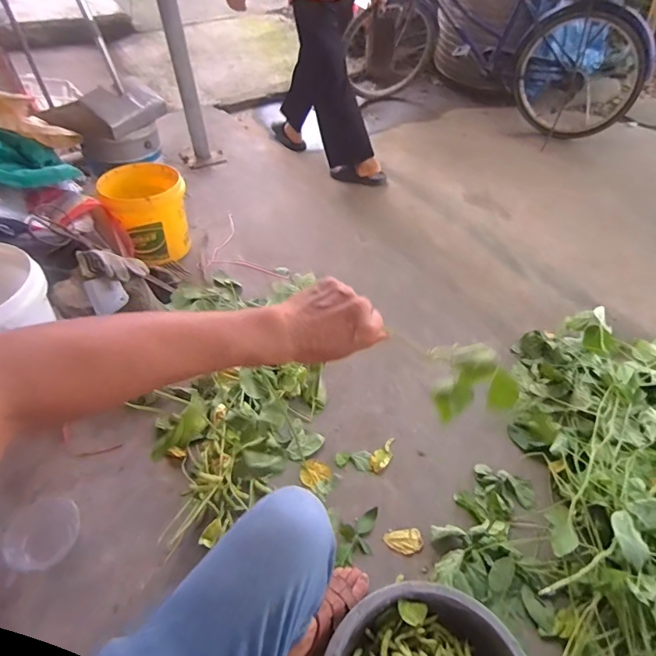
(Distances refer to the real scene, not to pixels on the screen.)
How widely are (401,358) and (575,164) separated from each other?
1687 mm

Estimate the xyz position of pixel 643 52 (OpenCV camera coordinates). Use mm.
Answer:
(1458, -1274, 1992)

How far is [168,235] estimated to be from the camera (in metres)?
1.523

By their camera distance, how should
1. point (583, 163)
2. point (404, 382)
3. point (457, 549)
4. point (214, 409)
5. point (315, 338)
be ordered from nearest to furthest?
1. point (315, 338)
2. point (457, 549)
3. point (214, 409)
4. point (404, 382)
5. point (583, 163)

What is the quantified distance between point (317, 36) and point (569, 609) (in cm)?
205.9

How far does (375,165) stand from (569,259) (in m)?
0.930

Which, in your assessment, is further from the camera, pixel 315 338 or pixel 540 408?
pixel 540 408

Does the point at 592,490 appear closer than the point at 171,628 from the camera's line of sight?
No

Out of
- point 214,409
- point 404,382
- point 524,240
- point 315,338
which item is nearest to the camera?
point 315,338

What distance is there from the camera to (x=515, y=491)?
1.021 meters

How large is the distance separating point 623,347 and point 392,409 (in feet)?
2.671

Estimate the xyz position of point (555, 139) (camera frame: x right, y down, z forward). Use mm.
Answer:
(1200, -995, 2284)

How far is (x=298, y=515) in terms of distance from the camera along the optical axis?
48.2cm

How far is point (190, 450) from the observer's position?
107.1 cm

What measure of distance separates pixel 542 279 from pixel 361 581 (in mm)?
1273

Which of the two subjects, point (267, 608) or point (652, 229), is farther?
point (652, 229)

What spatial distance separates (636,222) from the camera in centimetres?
192.9

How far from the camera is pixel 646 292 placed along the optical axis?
1425 mm

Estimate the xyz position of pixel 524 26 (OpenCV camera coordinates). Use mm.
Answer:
(992, -1518, 2182)

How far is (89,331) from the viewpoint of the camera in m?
0.333

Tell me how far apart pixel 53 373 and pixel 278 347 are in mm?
175

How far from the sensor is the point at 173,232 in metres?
1.537

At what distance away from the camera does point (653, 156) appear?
6.990 feet
